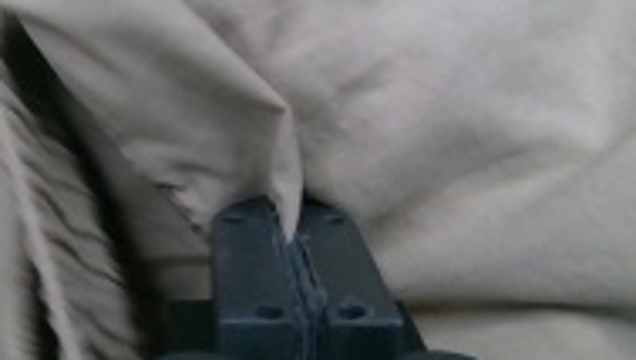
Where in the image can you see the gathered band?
[45,243]

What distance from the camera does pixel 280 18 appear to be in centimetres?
13.2

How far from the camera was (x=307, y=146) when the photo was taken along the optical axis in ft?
0.396

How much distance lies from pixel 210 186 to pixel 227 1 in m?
0.034

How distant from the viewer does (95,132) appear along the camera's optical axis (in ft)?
0.436

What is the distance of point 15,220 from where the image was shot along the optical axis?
11.7 cm

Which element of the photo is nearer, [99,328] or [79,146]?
[99,328]

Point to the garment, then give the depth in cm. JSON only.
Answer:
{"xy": [597, 58], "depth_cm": 14.0}

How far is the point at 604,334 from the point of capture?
116 millimetres

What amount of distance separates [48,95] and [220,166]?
0.124ft

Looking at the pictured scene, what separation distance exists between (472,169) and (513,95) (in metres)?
0.015

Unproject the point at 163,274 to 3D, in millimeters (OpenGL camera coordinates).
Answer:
(-26, -16, -122)

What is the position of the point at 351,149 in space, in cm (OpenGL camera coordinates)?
(0.5, 0.5, -12.0)

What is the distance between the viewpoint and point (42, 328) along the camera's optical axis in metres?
0.105

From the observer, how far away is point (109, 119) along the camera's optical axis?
117mm

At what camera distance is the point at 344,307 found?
0.082 m
